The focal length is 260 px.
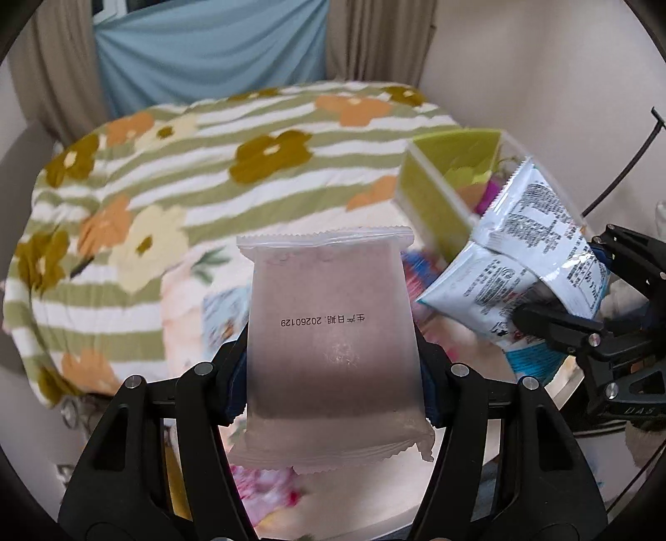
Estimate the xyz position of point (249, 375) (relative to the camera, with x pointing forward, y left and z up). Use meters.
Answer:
(0.080, 0.030, -0.043)

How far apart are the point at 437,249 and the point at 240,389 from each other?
0.33 m

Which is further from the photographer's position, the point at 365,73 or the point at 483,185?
the point at 365,73

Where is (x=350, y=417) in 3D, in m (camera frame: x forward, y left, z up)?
(0.073, -0.006, -0.054)

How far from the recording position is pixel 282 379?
0.08m

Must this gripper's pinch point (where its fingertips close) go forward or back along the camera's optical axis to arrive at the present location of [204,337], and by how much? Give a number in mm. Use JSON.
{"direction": "forward", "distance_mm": 159}

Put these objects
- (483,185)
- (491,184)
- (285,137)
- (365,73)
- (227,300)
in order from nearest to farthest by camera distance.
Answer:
(227,300), (491,184), (483,185), (285,137), (365,73)

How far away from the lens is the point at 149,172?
67.5cm

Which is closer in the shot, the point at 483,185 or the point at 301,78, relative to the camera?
the point at 483,185

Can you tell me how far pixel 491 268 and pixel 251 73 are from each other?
1508mm

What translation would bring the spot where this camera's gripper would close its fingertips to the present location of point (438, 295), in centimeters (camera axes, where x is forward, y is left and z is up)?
(1.4, -6.4, 1.0)

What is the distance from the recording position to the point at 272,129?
2.608 feet

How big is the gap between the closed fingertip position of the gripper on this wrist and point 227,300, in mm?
174

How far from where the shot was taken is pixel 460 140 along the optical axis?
36.9 cm

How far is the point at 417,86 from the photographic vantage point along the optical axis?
124.8 cm

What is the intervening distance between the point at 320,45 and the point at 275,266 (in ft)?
4.95

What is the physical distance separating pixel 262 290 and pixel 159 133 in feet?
3.39

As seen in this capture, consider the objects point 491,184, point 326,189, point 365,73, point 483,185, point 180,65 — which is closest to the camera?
point 491,184

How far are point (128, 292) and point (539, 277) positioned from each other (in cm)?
75.1

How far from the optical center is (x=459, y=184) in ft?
1.45

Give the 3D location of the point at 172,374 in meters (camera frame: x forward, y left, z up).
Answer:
(0.256, 0.207, -0.155)

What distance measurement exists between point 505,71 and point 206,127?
4.081 ft

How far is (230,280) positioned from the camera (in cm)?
33.4

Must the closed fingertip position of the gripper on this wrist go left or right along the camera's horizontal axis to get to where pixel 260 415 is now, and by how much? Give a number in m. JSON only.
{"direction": "left", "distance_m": 0.025}

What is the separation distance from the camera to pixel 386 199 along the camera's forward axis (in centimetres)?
68.5

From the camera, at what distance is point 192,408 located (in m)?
0.05

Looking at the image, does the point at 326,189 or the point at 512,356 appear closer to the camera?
the point at 512,356
